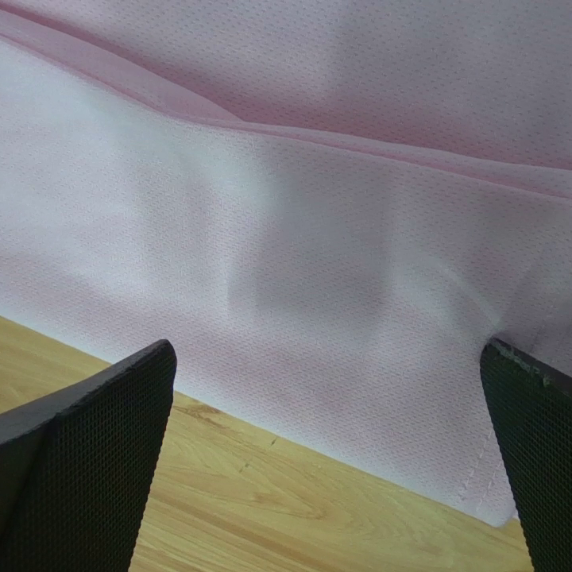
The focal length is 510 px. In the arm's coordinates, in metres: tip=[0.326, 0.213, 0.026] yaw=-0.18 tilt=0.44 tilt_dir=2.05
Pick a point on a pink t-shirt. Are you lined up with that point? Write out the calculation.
Pink t-shirt: pixel (310, 215)
Spot straight below the gripper: (343, 318)
Gap right in the picture ≈ -0.009 m
Gap up in the picture ≈ 0.035 m
Picture right, in the arm's axes = (cos(yaw), sin(yaw)) = (cos(-0.18), sin(-0.18)) = (0.984, -0.179)
Picture up, in the arm's axes = (-sin(yaw), cos(yaw)) = (0.179, 0.984)
Move = gap right * picture right + gap up * picture up = -0.009 * (0.984, -0.179) + 0.035 * (0.179, 0.984) = (-0.003, 0.036) m
Goal = tip + move = (0.326, 0.213) + (-0.003, 0.036) = (0.323, 0.249) m
Distance to move = sqrt((-0.003)^2 + 0.036^2) = 0.036 m
Lined up (within 0.02 m)? 0.036 >= 0.02, so no
